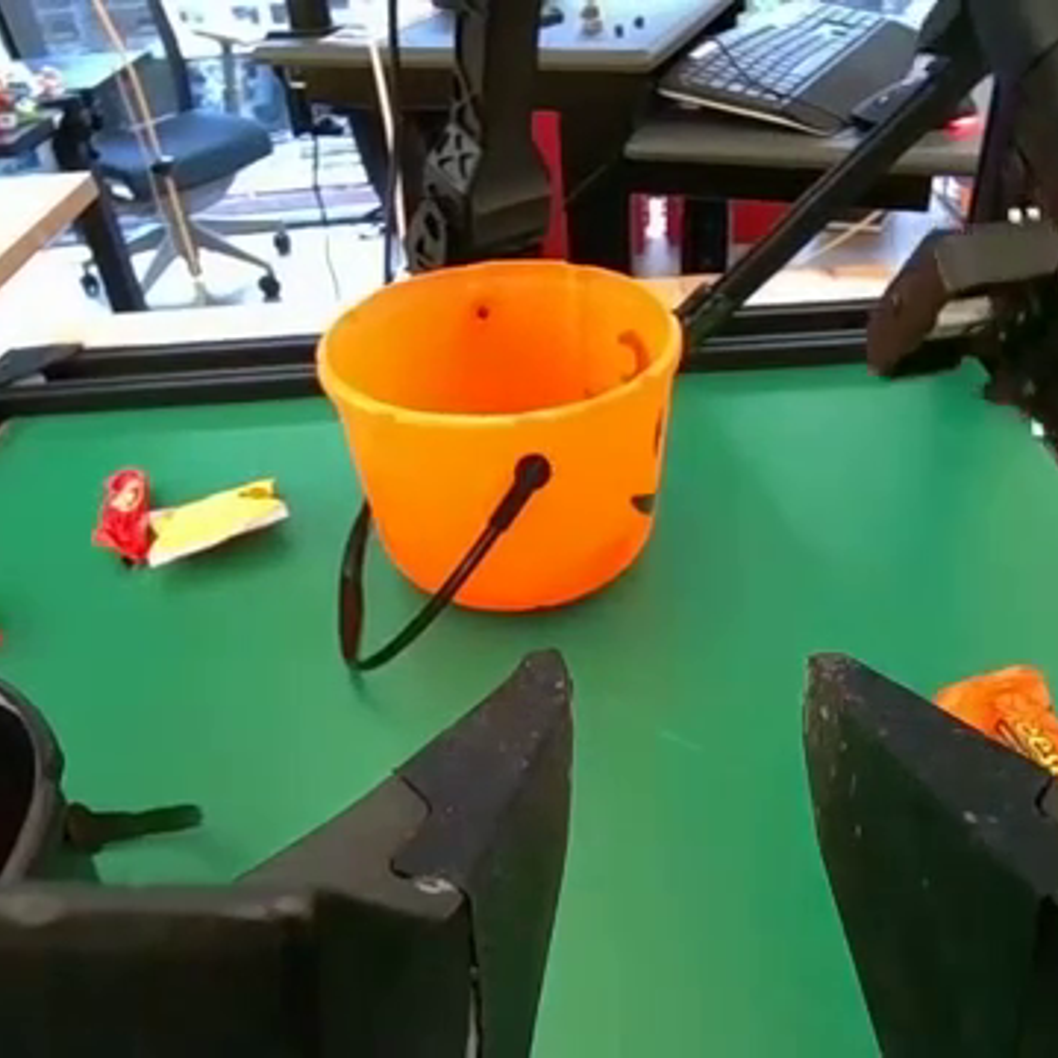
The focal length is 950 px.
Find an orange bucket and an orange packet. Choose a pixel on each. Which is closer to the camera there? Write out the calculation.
Orange bucket: at (498, 365), depth ≈ 56.1 cm
Orange packet: at (1003, 700), depth ≈ 41.0 cm
Comparison: 41.0 < 56.1
Closer to the camera: orange packet
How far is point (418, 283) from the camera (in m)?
0.53
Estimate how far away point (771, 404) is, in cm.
65.9
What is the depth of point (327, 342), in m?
0.47
